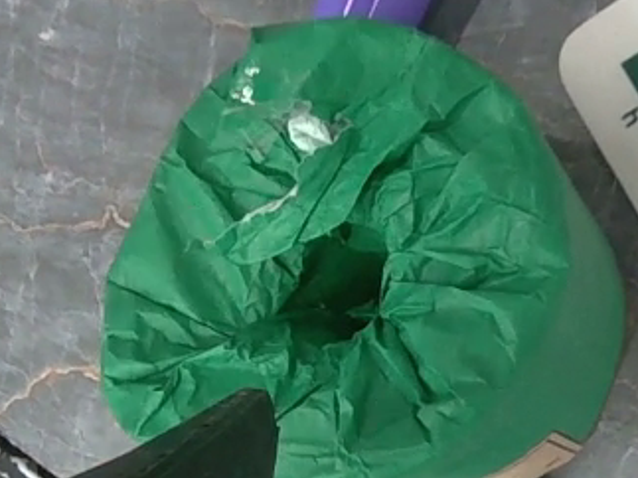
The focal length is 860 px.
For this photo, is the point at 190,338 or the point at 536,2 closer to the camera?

point at 190,338

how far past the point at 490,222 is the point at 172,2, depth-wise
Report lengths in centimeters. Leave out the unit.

19.1

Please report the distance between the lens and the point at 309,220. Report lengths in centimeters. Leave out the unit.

19.5

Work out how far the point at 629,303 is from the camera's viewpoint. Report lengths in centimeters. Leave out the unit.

27.6

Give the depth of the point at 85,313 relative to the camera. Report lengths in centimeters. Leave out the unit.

38.1

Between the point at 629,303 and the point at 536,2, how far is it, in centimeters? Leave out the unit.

11.0

